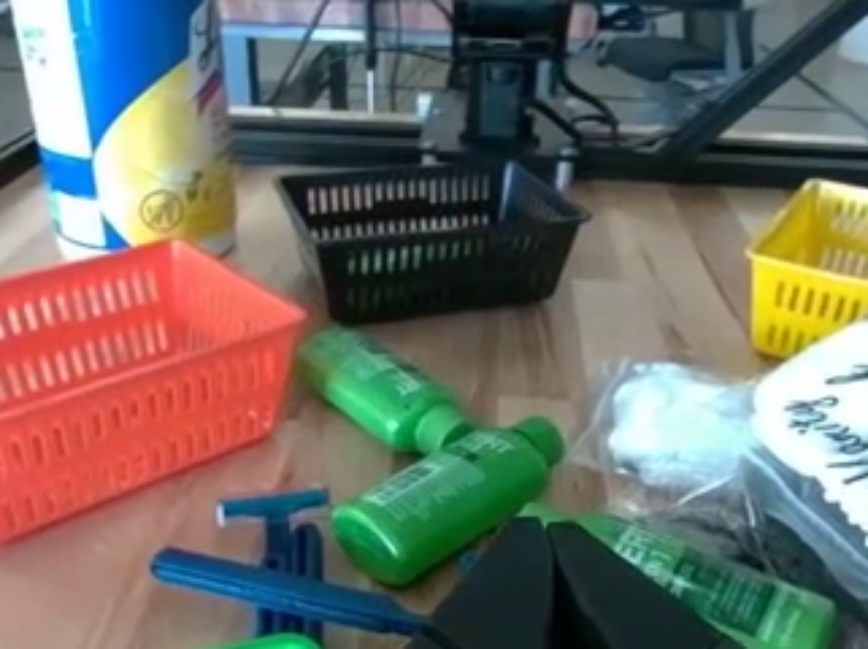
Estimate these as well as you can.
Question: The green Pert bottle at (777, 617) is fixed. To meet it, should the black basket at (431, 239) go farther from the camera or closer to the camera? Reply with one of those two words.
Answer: closer

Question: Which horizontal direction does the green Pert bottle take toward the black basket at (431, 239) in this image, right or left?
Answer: left

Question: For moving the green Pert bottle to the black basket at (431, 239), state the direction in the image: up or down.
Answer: up

